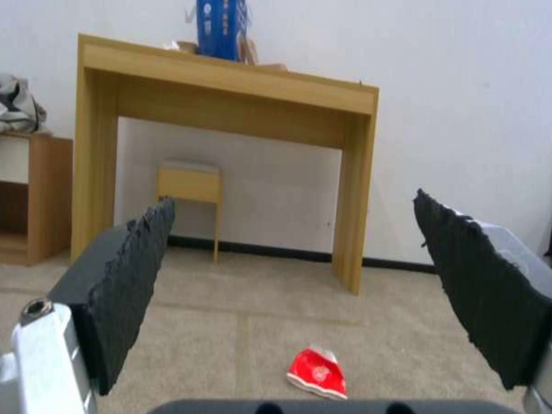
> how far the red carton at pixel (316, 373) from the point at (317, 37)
59 in
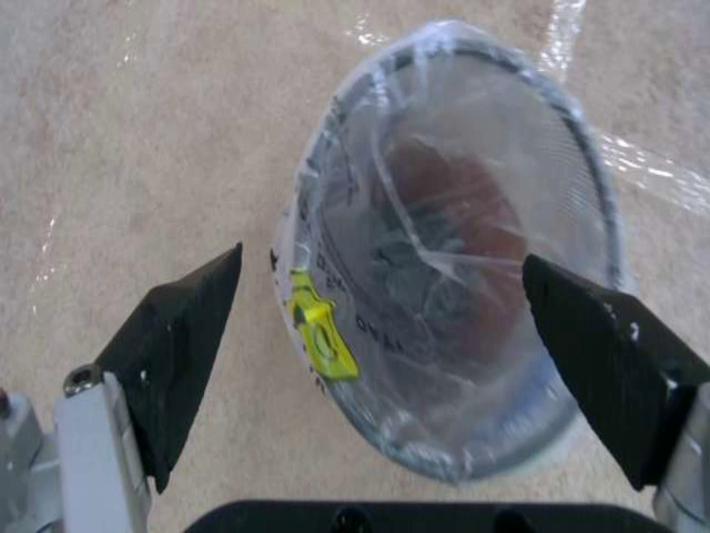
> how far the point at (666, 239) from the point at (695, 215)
2 in
